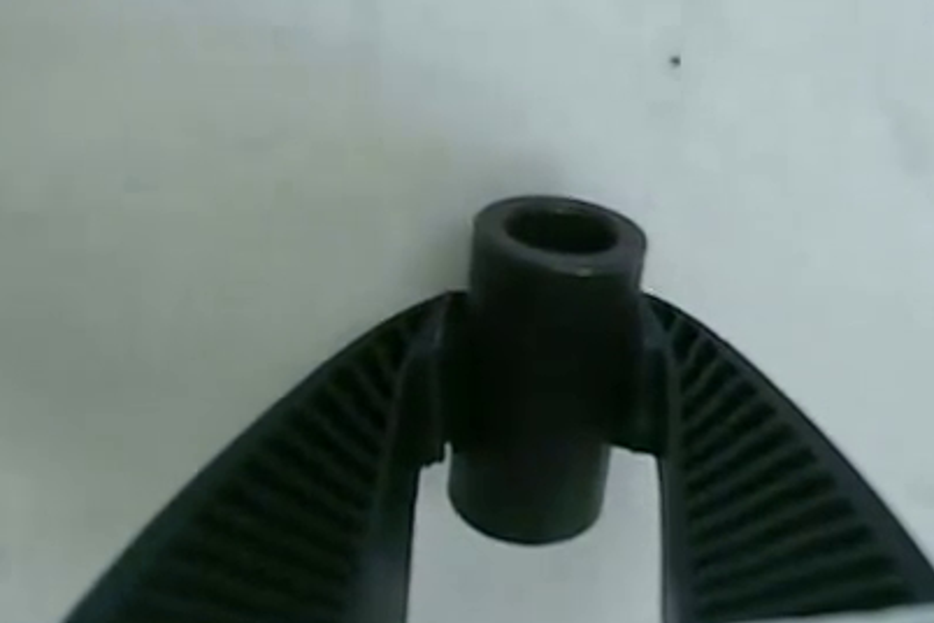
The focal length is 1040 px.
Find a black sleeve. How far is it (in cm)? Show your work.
Position in the image: (540, 398)
Edges: (556, 196), (556, 542)
Apparent size = 542 − 196 = 346 px
Physical size ≈ 4.0 cm
Depth = focal length × physical size / apparent size = 1040 × 4.0 / 346 = 12.0 cm
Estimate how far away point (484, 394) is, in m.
0.117
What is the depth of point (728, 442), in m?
0.101
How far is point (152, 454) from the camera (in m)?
0.131
